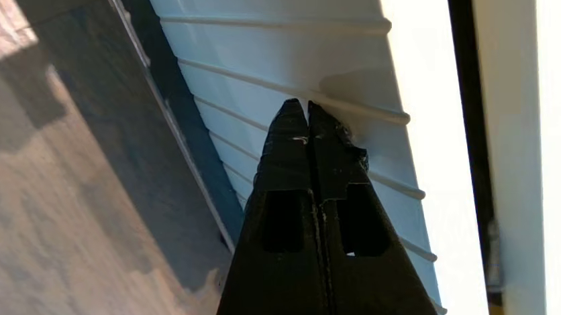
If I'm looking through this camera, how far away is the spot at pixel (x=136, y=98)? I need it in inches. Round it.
19
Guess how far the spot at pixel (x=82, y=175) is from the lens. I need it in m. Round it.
0.47
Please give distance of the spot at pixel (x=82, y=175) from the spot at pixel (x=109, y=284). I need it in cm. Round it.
14
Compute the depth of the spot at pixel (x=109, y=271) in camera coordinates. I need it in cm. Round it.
52
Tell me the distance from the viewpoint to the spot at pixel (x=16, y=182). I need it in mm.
435
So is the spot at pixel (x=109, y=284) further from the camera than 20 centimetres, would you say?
yep
